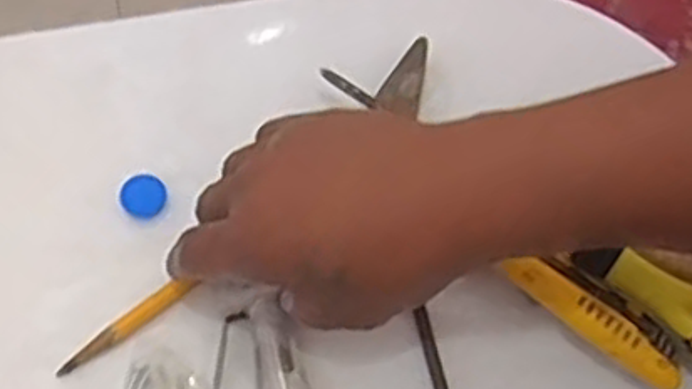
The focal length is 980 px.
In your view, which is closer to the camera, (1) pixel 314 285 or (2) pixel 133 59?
(1) pixel 314 285

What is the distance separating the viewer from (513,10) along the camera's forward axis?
53.9 centimetres

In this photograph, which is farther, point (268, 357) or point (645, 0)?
point (645, 0)

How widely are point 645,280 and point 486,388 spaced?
0.293 ft

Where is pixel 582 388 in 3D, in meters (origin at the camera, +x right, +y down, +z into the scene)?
(0.111, 0.091, 0.455)

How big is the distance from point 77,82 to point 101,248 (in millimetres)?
89

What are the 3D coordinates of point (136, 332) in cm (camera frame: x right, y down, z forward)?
(-9.6, 6.4, 45.7)

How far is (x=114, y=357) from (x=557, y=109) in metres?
0.232

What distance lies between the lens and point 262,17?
1.731 feet

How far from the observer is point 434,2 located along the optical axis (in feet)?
1.773

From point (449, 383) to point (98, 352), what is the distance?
0.531ft

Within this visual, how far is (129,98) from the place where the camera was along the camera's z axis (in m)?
0.503

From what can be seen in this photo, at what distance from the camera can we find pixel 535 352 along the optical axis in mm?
464

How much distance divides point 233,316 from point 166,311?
0.102 feet

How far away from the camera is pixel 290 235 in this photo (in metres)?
0.373

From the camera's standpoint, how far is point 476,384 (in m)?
0.454

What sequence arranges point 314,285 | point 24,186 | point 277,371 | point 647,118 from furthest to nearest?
point 24,186 → point 277,371 → point 314,285 → point 647,118

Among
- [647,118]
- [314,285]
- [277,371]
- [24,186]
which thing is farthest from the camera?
[24,186]

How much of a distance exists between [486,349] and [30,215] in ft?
0.754

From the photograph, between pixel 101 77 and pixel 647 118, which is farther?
pixel 101 77

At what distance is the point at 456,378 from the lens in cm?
45.6

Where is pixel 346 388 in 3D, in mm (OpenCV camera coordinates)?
(0, 89, 452)

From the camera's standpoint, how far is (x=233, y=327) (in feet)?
1.511
